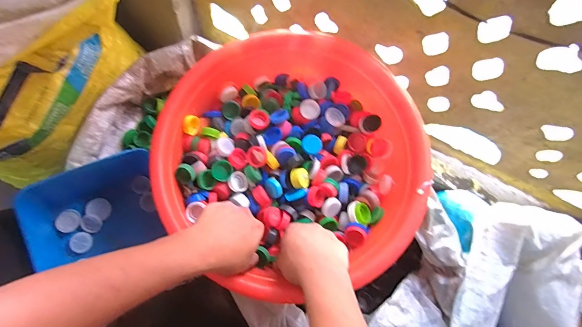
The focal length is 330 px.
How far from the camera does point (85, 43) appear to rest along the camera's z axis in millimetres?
476

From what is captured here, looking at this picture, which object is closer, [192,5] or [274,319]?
[274,319]

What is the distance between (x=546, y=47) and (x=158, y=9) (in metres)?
0.648

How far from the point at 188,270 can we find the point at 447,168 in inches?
26.50

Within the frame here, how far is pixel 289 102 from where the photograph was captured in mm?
564

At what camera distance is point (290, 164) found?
0.519m

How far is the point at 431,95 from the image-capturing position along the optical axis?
2.070ft

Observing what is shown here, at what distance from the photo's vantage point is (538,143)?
62.4 centimetres

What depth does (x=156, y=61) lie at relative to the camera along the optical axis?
0.546 metres

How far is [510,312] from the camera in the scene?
0.683 metres

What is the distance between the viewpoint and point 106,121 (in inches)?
21.09

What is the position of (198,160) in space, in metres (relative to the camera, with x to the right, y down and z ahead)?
(-0.144, -0.005, 0.505)

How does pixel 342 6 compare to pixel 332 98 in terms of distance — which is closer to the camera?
pixel 342 6

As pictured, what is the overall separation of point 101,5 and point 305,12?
1.122 ft

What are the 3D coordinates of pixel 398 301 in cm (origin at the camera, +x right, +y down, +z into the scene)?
(17.0, 22.3, 56.4)

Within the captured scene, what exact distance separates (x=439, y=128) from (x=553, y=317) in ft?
1.265

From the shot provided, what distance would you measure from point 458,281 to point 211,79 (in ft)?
1.652

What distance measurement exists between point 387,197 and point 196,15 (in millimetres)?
564

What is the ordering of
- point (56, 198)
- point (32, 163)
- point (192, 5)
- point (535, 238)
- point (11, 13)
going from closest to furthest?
point (11, 13) < point (56, 198) < point (32, 163) < point (535, 238) < point (192, 5)

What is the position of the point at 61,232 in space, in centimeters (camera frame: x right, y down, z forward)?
(-36.4, 10.9, 49.6)

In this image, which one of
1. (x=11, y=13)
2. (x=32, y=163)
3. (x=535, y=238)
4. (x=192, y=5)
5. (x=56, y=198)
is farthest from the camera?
(x=192, y=5)

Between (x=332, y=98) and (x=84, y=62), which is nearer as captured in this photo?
(x=84, y=62)

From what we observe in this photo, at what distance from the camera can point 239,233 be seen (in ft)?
1.366
